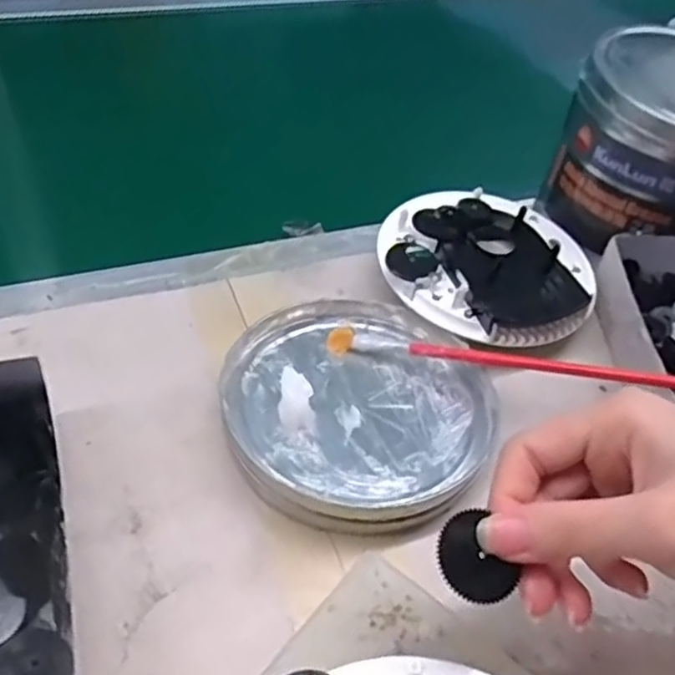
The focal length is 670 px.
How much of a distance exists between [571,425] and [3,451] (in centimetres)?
22.2

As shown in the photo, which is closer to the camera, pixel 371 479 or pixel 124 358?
pixel 371 479

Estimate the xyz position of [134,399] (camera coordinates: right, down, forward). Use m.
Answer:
(-0.100, 0.031, 0.330)

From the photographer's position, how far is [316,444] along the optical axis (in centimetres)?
30.5

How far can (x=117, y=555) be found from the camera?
0.894 ft

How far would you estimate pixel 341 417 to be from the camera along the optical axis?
31.8 cm

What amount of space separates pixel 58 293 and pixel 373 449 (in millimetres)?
203

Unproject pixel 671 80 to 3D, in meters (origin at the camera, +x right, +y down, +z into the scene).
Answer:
(0.189, -0.145, 0.378)

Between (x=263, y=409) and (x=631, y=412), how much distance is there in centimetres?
16.8

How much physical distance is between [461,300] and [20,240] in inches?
25.34

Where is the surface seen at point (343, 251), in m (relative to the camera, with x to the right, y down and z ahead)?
(0.004, -0.055, 0.422)

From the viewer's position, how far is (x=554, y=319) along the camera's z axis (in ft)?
1.174

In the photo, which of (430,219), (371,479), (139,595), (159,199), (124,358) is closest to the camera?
(139,595)

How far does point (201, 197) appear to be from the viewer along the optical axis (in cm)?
79.5

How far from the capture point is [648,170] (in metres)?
0.372

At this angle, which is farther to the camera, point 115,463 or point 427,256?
point 427,256

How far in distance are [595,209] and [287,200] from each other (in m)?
0.420

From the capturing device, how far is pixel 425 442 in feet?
1.025

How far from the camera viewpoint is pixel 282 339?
1.152ft

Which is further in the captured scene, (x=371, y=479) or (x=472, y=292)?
(x=472, y=292)

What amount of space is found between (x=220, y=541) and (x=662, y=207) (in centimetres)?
30.1

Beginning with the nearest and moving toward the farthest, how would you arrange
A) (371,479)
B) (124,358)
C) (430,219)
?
(371,479) → (124,358) → (430,219)

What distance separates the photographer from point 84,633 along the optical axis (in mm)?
249
